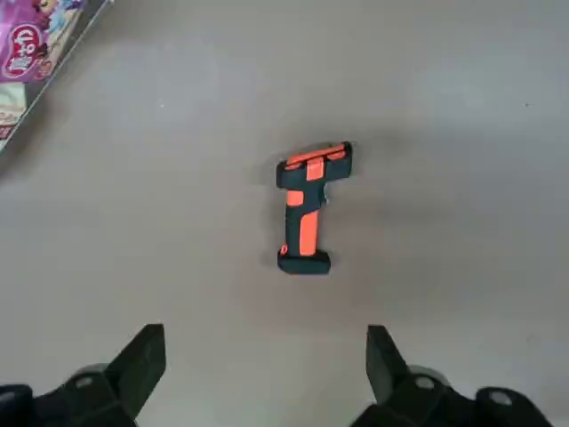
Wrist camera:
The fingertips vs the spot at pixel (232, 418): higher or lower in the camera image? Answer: In the camera image, the fingertips appear higher than the spot at pixel (232, 418).
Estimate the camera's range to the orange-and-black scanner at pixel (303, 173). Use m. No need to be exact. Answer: I'd estimate 0.45 m.
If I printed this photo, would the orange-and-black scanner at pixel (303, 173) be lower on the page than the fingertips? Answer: No.
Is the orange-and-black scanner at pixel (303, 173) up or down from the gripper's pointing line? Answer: The gripper should go up.
